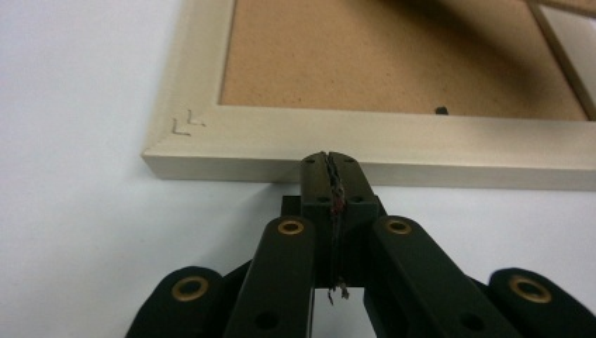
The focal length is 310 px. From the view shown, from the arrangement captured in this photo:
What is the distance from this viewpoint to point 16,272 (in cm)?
13.6

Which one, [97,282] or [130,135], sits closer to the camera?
[97,282]

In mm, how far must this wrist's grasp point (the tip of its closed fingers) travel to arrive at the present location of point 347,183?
27

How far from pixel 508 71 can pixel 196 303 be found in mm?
233

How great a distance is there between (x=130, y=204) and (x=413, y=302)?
0.146 m

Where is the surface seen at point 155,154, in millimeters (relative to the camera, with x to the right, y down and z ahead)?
(-67, -7, 143)

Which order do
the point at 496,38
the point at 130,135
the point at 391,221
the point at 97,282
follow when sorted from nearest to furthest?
the point at 391,221 < the point at 97,282 < the point at 130,135 < the point at 496,38

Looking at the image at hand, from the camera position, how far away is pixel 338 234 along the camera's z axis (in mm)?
81

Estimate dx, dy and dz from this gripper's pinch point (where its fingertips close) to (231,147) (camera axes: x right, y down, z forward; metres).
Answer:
(-0.042, -0.018, 0.033)

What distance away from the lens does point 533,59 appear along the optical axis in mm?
206

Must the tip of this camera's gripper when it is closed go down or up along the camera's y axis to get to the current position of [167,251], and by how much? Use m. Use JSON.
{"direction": "down", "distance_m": 0.031}

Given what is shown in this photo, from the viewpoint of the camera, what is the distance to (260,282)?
5.7cm

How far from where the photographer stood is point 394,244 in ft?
0.219

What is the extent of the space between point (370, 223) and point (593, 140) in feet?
0.512

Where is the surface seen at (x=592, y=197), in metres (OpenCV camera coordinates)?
(0.159, 0.015, 0.164)

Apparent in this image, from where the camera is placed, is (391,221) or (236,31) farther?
(236,31)

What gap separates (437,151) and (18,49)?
0.261 m

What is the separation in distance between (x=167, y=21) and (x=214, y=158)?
0.435 feet

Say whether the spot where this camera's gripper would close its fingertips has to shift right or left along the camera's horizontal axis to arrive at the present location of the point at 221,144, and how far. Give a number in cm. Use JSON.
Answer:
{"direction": "left", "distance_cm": 4.7}

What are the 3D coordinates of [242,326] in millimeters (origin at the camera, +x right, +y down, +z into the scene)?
(-9, 25, 48)

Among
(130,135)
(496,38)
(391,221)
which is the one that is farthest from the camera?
(496,38)

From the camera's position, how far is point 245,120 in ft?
0.509

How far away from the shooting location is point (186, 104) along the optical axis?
158mm

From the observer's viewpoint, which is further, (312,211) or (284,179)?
(284,179)

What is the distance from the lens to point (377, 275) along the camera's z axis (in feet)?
0.244

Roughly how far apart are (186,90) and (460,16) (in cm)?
20.4

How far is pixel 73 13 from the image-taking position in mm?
213
